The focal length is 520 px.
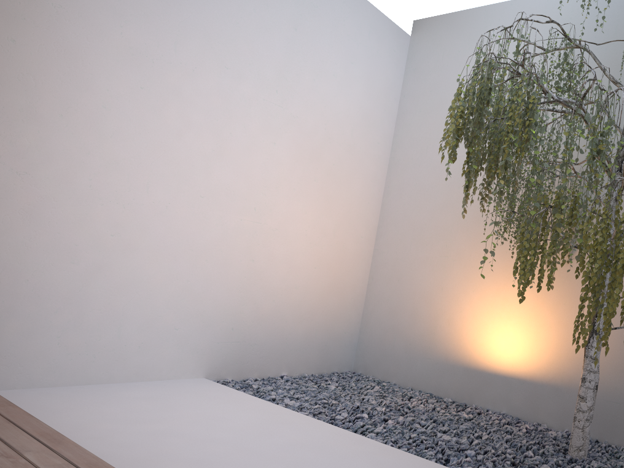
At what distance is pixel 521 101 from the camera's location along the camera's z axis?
2285 millimetres

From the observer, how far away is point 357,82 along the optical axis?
4.62 m

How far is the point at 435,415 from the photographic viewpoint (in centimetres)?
337

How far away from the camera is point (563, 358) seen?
3.34 meters

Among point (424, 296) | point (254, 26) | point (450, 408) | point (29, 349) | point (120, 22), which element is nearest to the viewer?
point (29, 349)

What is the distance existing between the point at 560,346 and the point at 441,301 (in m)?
1.11

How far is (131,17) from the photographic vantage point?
135 inches

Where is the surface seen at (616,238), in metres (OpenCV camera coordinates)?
(1.25, 0.01, 1.94)

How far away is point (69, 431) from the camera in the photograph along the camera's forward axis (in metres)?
2.52

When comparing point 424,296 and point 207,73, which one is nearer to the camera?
point 207,73

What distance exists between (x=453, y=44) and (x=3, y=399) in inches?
159

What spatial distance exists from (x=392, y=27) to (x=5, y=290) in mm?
3551

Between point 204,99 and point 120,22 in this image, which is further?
point 204,99

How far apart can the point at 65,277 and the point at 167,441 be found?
1.25m

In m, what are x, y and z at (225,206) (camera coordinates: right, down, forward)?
(-0.57, -0.18, 3.87)

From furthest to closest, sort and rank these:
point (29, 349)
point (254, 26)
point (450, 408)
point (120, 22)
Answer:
point (254, 26) → point (450, 408) → point (120, 22) → point (29, 349)

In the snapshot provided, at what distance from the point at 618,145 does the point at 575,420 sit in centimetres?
162

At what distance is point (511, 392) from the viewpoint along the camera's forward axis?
3596 millimetres

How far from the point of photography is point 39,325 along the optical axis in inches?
126

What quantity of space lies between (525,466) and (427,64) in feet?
12.0

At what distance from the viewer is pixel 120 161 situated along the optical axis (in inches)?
135

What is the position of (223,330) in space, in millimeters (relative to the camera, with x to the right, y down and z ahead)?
(-589, 683, 3913)

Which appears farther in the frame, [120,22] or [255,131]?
[255,131]
